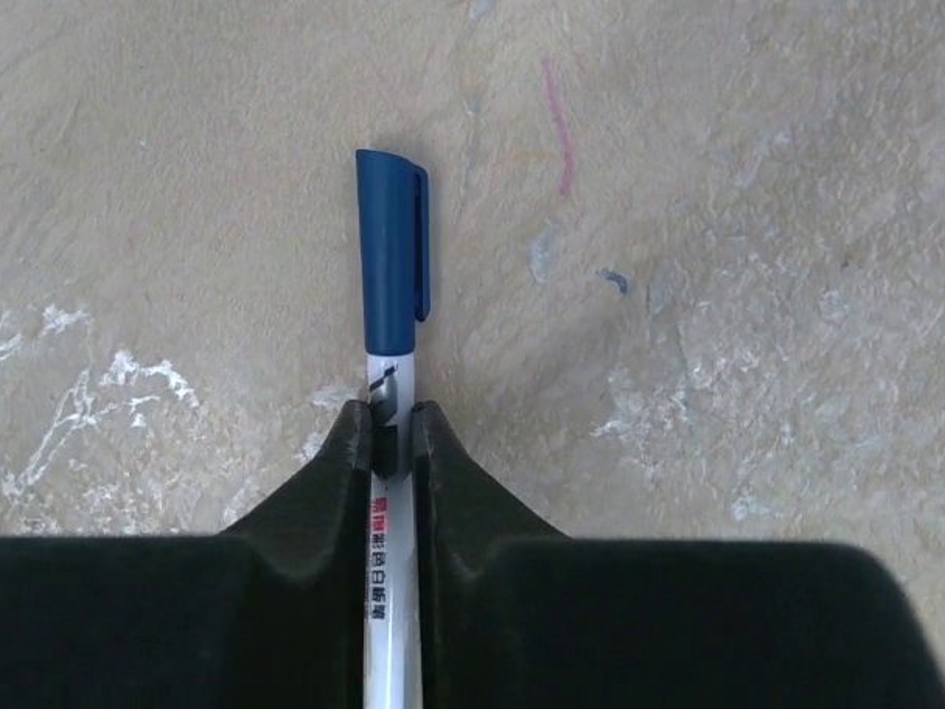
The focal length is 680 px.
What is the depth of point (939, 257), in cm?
14.1
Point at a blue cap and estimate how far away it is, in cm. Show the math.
Pixel: (390, 179)
Endpoints: (392, 154), (394, 354)
Apparent size = sqrt((394 - 392)**2 + (354 - 154)**2) = 200 px
Physical size ~ 4.1 cm
Depth = focal length * physical size / apparent size = 680 * 4.1 / 200 = 13.9 cm
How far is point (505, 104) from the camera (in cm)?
14.0
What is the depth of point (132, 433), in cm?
15.6
